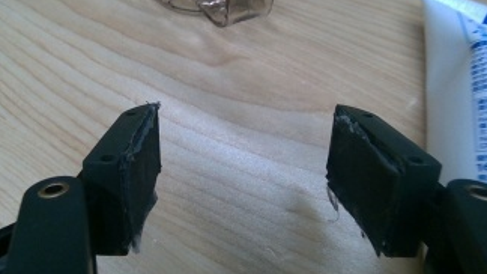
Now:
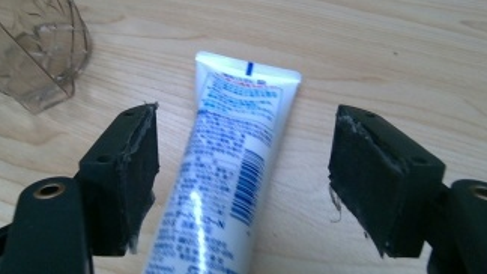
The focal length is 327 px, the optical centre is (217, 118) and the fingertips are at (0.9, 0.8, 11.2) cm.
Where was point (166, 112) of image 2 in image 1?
[373, 54]
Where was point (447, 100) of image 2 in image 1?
out of view
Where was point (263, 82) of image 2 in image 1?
out of view
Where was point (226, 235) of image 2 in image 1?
out of view
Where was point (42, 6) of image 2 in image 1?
out of view
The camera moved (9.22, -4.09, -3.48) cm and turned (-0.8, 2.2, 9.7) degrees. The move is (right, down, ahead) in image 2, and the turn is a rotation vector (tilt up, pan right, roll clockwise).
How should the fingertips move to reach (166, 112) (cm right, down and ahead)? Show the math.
Match in image 1: (373, 54)
Lens distortion: small
Corrected for the turn = (373, 54) rotated by (0.8, -2.2, -9.7) degrees = (345, 26)
Parallax in x = 345 − 166 = 179 px
Pixels from centre = 345 − 217 = 128 px
Depth = (focal length × move right − pixels from centre × move ahead) / parallax = (327 × 9.22 − 128 × (-3.48)) / 179 = (3014.94 − (-445.44)) / 179 = 3460.38 / 179 = 19.3 cm
Right of the camera = (x − centre x) × depth / focal length = (166 − 217) × 19.3 / 327 = -3.0 cm
Down from the camera = (y − centre y) × depth / focal length = (112 − 118) × 19.3 / 327 = -0.4 cm
From the fingertips = (right, down, depth) − fingertips = (-3.0, -0.4, 19.3) − (0.9, 0.8, 11.2) = (-3.9, -1.2, 8.1) cm
If I closed now, would that point be between the fingertips? no
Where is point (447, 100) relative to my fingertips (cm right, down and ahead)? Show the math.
Match in image 1: out of view, so can't triangulate
Depth ≈ 18.1 cm
Right of the camera = (x − centre x) × depth / focal length = (447 − 217) × 18.1 / 327 = 12.7 cm
Down from the camera = (y − centre y) × depth / focal length = (100 − 118) × 18.1 / 327 = -1.0 cm
From the fingertips = (right, down, depth) − fingertips = (12.7, -1.0, 18.1) − (0.9, 0.8, 11.2) = (11.8, -1.8, 6.9) cm
If I closed now, would that point be between the fingertips? no
